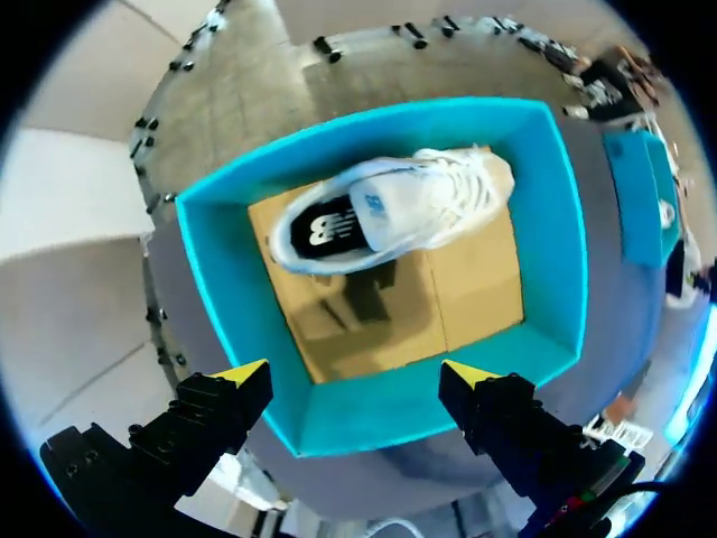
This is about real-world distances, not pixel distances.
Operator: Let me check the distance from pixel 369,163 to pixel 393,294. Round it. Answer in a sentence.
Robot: I'd say 0.18 m.
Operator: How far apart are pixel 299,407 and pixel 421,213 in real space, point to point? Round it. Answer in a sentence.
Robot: It comes to 0.27 m.
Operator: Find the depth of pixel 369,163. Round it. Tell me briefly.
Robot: About 0.19 m.
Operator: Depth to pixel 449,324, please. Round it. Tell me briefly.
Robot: About 0.32 m from the camera.
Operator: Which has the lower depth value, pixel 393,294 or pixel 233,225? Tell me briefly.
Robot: Pixel 233,225, it seems.
